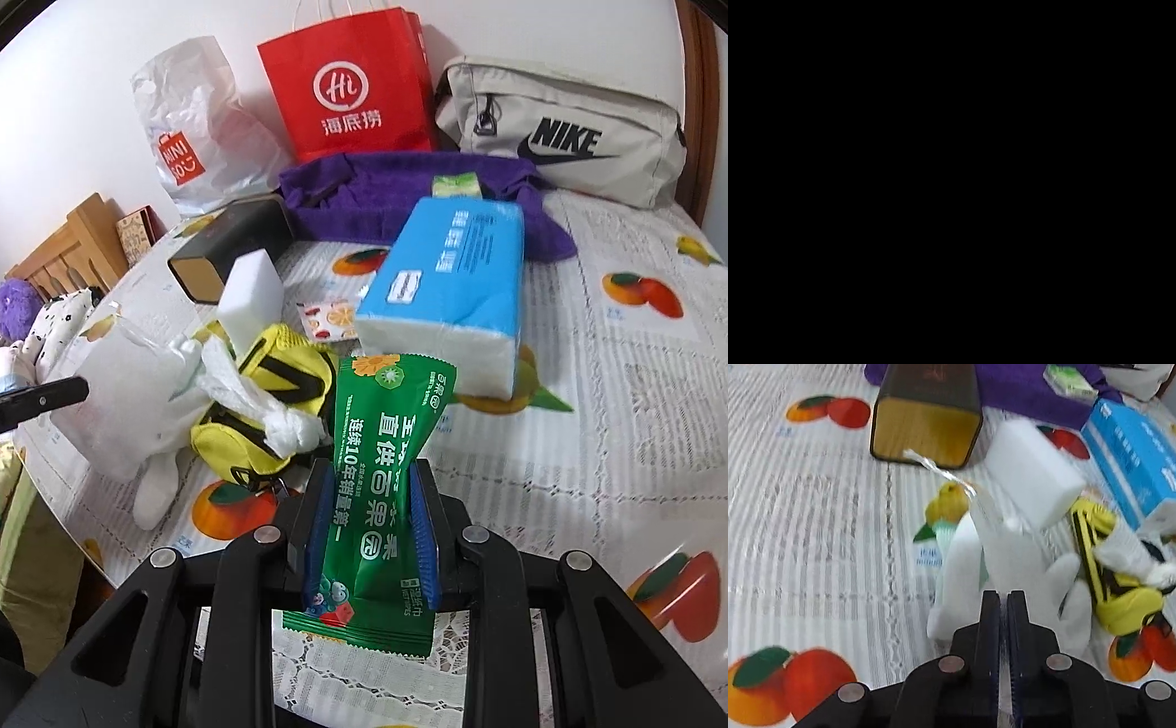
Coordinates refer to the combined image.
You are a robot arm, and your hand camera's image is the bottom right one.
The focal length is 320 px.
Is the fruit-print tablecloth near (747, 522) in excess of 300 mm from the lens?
No.

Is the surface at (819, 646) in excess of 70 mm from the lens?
Yes.

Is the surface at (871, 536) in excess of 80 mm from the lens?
Yes.

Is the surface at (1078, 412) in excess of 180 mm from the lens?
Yes.

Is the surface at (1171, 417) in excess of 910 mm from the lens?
No.

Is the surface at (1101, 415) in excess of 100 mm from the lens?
Yes.

